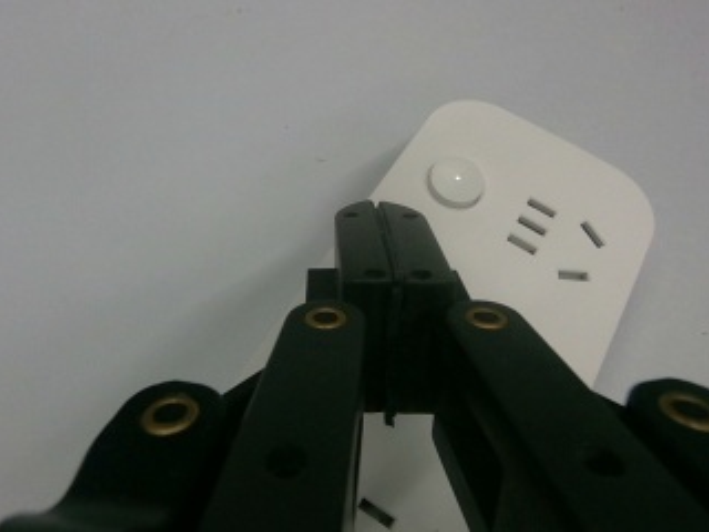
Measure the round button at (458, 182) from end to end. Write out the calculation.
Physical size: about 1.5 cm
Edges: (428, 182), (484, 182)
Size in the image = 484 - 428 = 56 px
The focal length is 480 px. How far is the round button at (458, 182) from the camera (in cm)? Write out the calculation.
Distance from the camera = focal length * physical size / size in the image = 480 * 1.5 / 56 = 12.9 cm
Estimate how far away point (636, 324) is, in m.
0.148
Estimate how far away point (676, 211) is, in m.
0.166
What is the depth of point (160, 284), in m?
0.145
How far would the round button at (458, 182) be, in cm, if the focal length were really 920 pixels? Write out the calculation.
Distance from the camera = focal length * physical size / size in the image = 920 * 1.5 / 56 = 24.6 cm
